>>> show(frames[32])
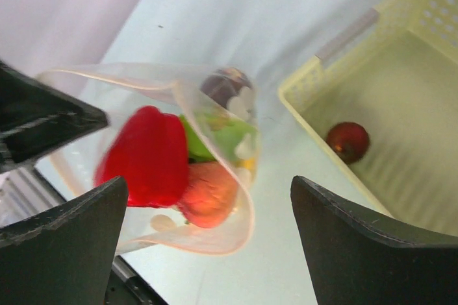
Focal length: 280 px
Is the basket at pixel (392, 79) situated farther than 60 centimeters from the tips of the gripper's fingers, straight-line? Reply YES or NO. NO
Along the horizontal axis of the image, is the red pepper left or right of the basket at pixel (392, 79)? Left
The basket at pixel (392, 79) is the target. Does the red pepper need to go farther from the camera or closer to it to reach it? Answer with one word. Farther
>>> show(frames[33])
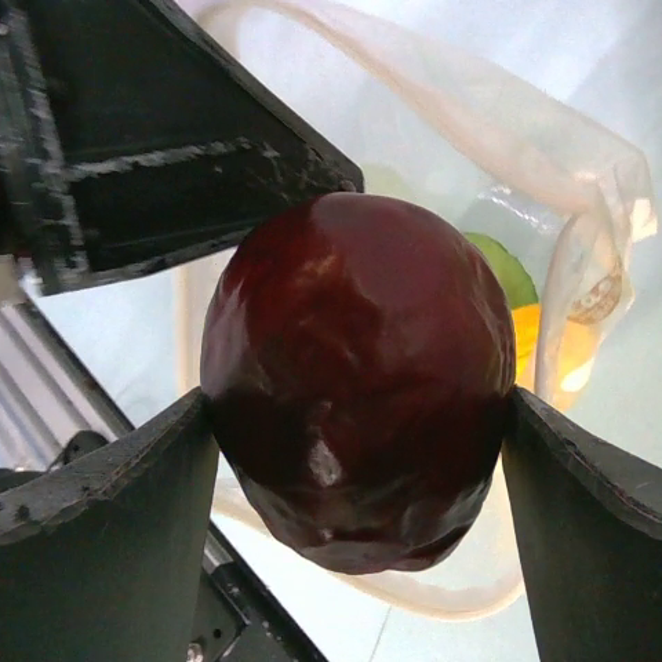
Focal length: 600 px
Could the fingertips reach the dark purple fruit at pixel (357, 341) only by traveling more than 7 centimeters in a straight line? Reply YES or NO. NO
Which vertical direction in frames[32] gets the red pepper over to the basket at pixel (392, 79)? Up
